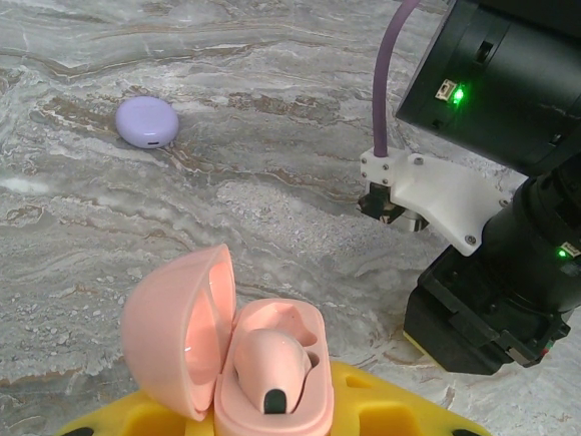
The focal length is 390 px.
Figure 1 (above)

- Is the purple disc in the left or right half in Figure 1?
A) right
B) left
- B
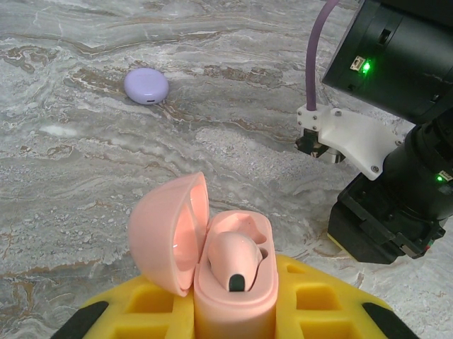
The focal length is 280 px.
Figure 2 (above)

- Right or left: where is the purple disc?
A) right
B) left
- B
